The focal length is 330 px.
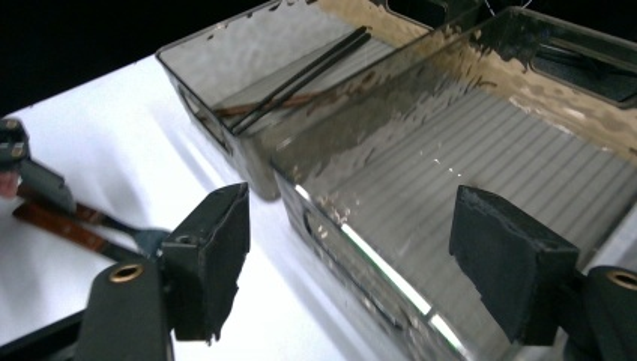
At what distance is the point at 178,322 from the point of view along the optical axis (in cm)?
6.9

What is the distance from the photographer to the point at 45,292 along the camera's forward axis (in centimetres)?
24.0

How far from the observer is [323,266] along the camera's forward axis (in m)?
0.23

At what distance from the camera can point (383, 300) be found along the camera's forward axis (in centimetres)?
17.1

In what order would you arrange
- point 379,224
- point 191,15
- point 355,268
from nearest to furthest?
point 355,268, point 379,224, point 191,15

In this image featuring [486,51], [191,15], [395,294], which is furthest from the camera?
[191,15]

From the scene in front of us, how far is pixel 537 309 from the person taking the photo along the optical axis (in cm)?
6.8

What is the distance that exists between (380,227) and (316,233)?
0.203ft

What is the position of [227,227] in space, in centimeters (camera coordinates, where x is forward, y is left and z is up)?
(7.7, 2.1, -1.1)

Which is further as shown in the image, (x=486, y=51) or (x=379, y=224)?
(x=486, y=51)

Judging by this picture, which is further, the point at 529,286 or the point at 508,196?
the point at 508,196

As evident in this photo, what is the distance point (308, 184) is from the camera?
0.24 m

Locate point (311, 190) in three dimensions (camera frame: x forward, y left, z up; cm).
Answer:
(25.3, 0.5, -0.8)

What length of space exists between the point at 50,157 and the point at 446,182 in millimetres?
385

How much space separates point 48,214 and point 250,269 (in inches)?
7.26

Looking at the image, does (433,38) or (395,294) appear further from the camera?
(433,38)

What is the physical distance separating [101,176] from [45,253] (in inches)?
3.11

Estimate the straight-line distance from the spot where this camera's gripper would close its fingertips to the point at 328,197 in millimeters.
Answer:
153

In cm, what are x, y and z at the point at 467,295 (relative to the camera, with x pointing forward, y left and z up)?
(20.8, -9.6, -7.4)

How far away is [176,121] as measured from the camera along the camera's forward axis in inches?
13.64

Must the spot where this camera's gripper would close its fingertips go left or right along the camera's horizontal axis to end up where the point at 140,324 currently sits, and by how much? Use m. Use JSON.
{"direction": "left", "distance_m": 0.037}

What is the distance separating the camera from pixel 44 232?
0.27m

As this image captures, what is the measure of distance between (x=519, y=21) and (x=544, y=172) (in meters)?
0.13

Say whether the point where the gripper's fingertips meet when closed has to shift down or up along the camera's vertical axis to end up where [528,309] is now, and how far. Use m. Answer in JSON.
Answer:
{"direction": "down", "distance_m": 0.021}

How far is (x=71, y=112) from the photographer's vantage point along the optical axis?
0.37 meters

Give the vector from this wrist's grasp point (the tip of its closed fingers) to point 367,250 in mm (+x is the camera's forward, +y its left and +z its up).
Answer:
(41, -14, -26)

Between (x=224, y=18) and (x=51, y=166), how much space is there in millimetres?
312
